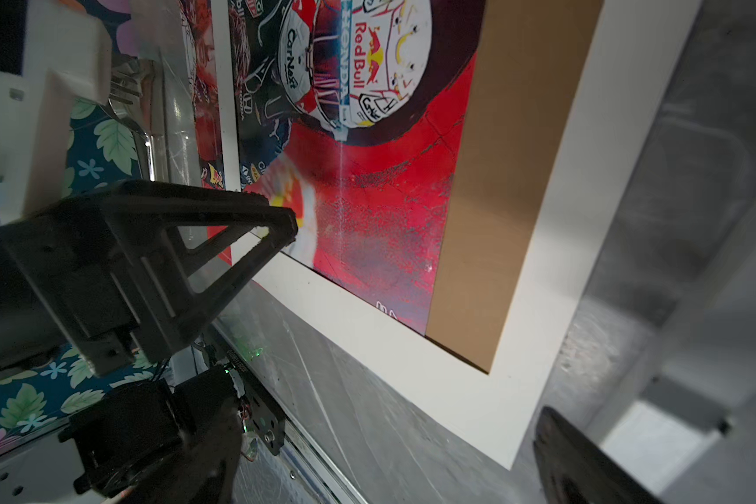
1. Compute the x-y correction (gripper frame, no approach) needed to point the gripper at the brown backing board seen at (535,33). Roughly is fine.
6 centimetres right and 11 centimetres up
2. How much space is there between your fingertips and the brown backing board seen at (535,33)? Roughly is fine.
Roughly 14 centimetres
